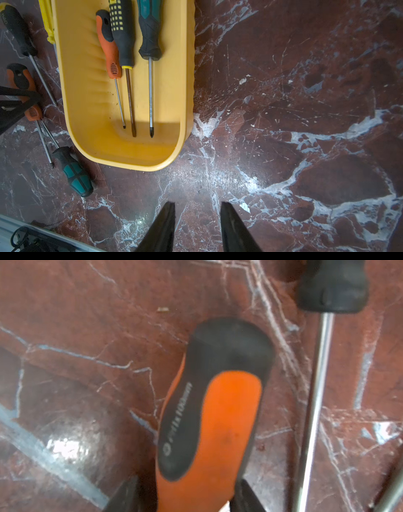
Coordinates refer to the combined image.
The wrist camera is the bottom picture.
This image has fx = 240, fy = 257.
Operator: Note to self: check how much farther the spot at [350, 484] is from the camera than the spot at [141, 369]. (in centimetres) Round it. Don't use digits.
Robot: Three centimetres.
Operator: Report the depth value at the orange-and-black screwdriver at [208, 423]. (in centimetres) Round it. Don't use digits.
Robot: Seven centimetres.
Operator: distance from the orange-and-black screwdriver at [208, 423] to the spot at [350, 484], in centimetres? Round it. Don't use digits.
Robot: Eight centimetres.
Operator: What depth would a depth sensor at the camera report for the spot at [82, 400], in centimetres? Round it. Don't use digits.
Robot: Nine centimetres.
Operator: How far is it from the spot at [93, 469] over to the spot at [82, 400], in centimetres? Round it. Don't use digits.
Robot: Three centimetres.
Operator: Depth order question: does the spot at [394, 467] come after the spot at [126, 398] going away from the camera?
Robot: Yep.
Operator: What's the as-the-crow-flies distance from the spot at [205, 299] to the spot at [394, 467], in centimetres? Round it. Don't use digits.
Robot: Eleven centimetres.
